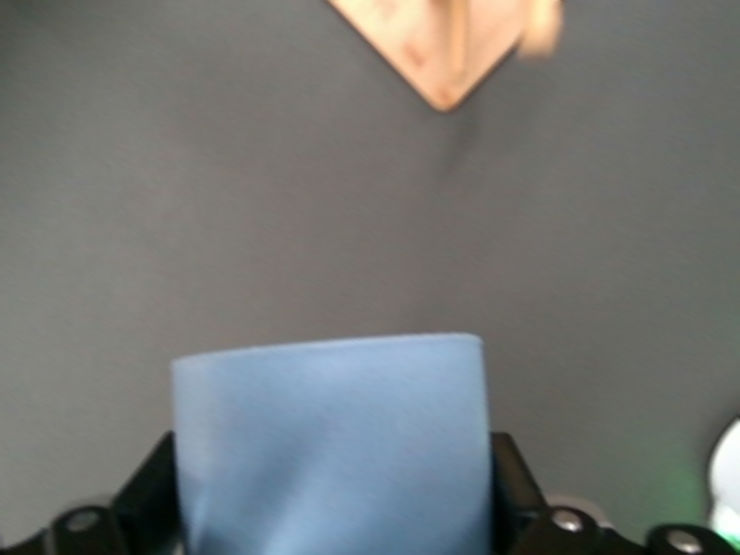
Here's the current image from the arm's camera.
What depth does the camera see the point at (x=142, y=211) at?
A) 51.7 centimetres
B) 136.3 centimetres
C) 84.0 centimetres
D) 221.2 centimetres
A) 51.7 centimetres
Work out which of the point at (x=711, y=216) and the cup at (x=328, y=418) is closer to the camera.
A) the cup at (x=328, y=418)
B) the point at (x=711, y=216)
A) the cup at (x=328, y=418)
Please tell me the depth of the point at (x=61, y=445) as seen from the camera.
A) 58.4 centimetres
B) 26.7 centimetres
A) 58.4 centimetres
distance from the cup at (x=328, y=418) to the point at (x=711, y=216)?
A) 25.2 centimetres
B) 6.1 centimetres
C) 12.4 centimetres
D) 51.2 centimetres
D) 51.2 centimetres
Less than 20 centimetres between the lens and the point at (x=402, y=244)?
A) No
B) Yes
A) No
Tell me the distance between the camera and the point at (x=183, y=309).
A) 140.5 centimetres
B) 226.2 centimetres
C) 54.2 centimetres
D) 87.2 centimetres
C) 54.2 centimetres
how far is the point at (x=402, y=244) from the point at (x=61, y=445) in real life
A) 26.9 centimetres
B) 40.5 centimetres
B) 40.5 centimetres
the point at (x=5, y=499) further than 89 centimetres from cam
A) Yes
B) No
B) No
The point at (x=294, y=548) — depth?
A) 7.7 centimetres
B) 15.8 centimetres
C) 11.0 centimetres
C) 11.0 centimetres
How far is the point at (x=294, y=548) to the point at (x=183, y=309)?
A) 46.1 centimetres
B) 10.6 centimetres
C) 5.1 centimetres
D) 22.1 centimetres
A) 46.1 centimetres
